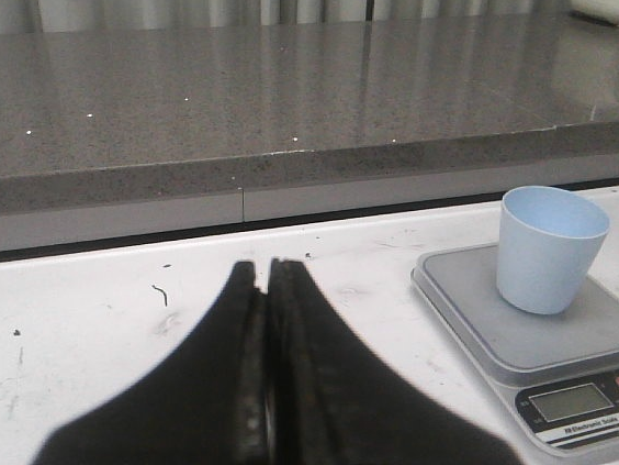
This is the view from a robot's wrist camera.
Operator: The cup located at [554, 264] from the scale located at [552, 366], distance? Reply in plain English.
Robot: 7.3 centimeters
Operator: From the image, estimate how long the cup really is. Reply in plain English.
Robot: Somewhere around 10.1 centimeters.
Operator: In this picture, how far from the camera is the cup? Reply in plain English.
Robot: The depth is 40.1 centimeters.
